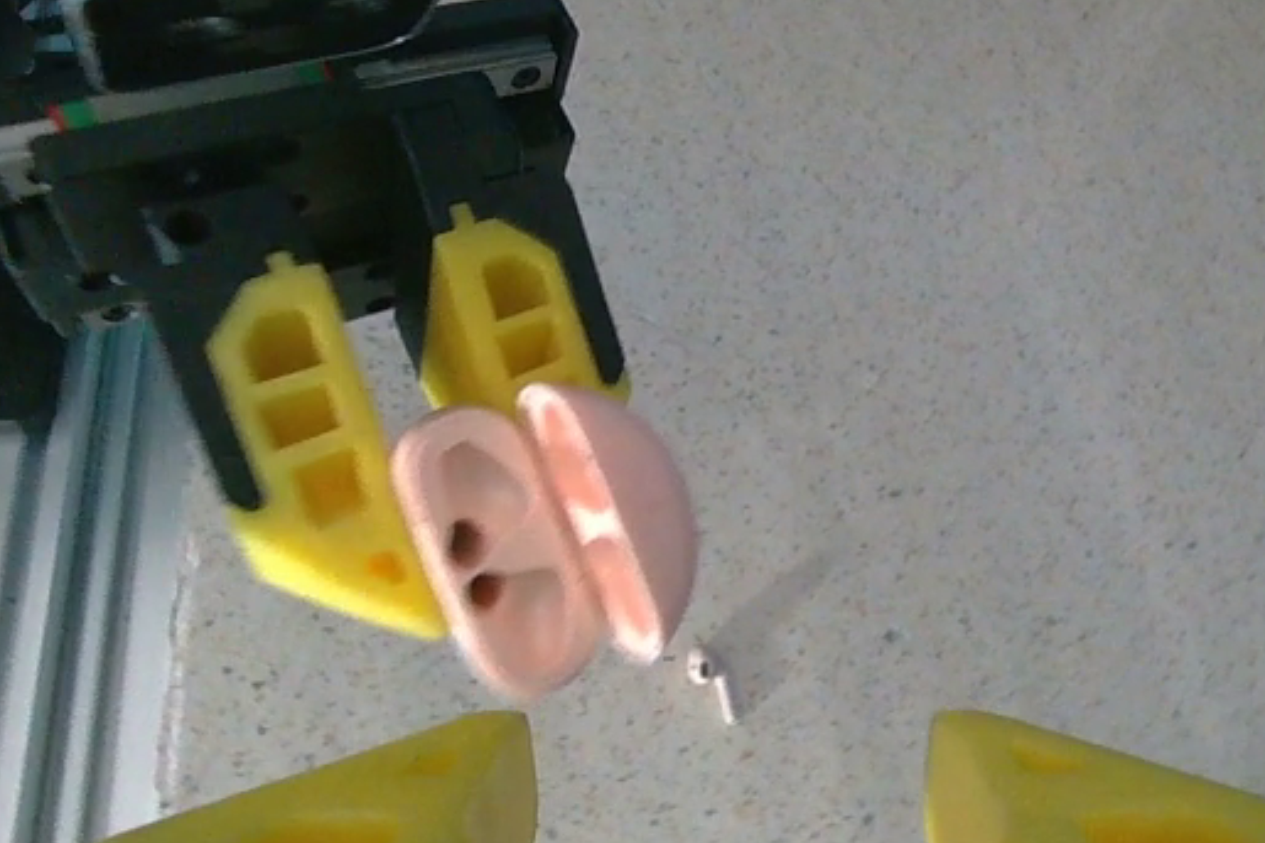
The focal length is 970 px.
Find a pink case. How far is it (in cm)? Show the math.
Pixel: (551, 527)
Endpoints: (429, 573), (687, 492)
Apparent span = sqrt((687 - 429)^2 + (573 - 492)^2) = 270 px
Actual span ≈ 4.2 cm
Distance = focal length * actual span / apparent span = 970 * 4.2 / 270 = 15.1 cm
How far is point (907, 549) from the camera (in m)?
0.42
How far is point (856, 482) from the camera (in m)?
0.43
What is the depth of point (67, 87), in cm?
14.5
